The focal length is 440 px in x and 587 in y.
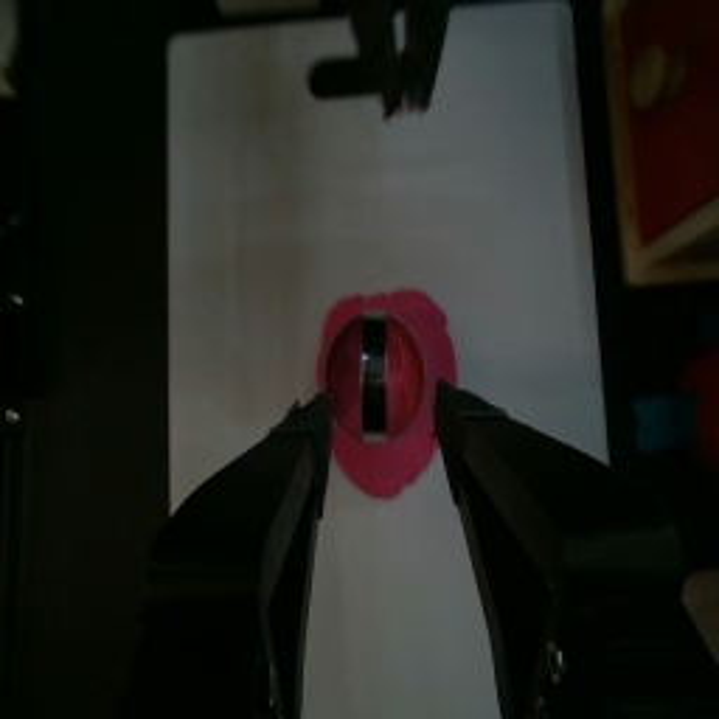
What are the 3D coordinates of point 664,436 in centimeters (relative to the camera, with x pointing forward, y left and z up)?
(26.3, -18.4, -3.5)

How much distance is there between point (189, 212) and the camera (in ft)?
0.945

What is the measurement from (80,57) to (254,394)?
0.702 feet

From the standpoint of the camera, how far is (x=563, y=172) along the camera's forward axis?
0.281m

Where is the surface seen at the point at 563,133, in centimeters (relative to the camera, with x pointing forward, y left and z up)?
(28.2, -13.2, 11.0)

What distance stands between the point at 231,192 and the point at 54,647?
24.2cm

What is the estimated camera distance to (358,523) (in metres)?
0.269

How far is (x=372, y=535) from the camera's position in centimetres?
26.8

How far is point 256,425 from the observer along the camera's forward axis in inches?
10.88

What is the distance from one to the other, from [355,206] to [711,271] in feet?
0.728

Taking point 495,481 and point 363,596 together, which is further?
point 363,596

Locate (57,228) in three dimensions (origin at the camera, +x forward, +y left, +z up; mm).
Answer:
(291, 202, 66)

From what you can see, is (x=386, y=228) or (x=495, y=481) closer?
(x=495, y=481)

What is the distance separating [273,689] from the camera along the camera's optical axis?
0.260 ft

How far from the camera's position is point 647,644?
0.067 meters

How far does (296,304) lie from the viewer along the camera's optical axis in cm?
28.1

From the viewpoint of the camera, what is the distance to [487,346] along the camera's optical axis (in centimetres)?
27.5

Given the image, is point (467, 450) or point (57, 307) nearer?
point (467, 450)

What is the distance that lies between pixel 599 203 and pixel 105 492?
0.344 m

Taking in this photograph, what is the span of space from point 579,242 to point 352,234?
0.144 m
